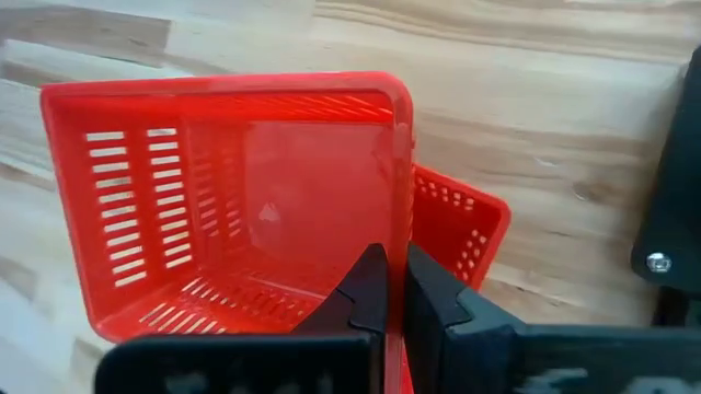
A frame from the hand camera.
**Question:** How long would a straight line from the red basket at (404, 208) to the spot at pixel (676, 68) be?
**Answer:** 8.3 inches

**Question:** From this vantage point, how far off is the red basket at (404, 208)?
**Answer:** 3.5 inches

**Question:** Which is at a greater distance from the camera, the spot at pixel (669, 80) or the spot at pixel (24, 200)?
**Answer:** the spot at pixel (24, 200)

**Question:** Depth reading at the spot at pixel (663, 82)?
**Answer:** 7.8 inches

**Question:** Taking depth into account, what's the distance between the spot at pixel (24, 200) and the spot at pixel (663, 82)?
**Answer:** 22.1 inches

